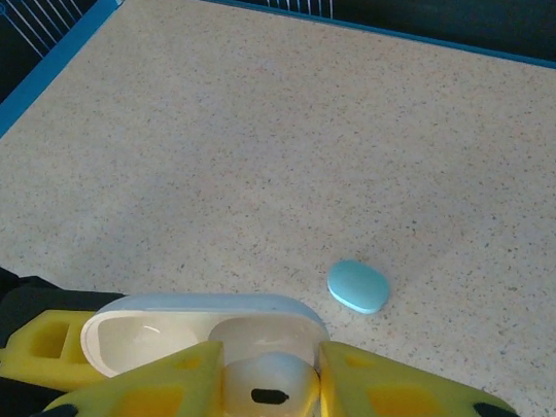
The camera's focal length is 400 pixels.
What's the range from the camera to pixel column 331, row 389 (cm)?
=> about 7.8 cm
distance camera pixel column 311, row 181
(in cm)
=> about 47.3 cm
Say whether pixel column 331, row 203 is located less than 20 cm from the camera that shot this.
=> nope
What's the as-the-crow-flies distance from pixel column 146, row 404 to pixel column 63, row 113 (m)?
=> about 0.644 m
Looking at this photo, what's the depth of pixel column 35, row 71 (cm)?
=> about 68.2 cm
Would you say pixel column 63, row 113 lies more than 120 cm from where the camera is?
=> nope
